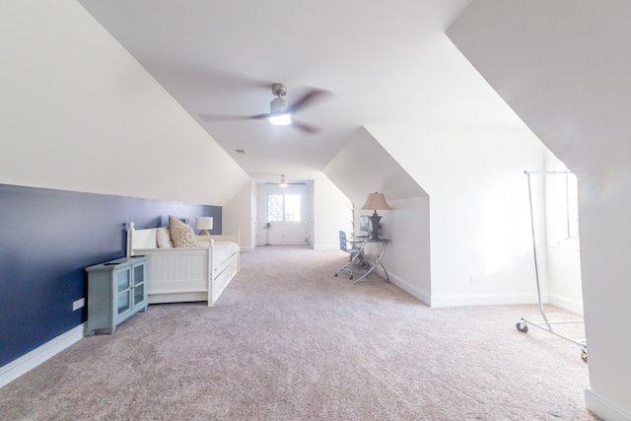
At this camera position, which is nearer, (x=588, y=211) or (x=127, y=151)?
(x=588, y=211)

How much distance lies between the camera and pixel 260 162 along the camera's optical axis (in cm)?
541

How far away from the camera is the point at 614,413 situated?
1392 mm

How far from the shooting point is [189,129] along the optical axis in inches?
123

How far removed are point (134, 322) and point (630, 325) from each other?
12.8ft

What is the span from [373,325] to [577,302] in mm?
2556

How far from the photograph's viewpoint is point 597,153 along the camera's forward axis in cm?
138

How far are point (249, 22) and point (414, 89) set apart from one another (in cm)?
152

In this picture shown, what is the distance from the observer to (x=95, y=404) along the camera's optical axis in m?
1.55

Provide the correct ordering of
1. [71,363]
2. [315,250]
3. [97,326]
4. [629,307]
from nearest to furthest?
[629,307]
[71,363]
[97,326]
[315,250]

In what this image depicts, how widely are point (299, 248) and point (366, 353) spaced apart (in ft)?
20.9

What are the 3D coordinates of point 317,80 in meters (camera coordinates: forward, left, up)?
(2.17, -0.02, 1.13)

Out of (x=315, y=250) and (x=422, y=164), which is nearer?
(x=422, y=164)

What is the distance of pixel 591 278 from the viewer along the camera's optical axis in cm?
152

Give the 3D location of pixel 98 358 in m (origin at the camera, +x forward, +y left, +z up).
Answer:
(2.05, 1.77, -1.21)

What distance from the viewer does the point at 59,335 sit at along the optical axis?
2.15m

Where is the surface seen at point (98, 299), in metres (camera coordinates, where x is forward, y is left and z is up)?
(2.41, 2.08, -0.85)

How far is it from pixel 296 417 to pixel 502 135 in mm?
3825

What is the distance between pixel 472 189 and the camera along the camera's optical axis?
10.8 ft

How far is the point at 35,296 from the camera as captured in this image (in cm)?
197

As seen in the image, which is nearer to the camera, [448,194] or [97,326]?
[97,326]

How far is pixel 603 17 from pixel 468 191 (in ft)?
8.36

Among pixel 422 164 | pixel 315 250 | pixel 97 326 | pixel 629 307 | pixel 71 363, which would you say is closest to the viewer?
pixel 629 307
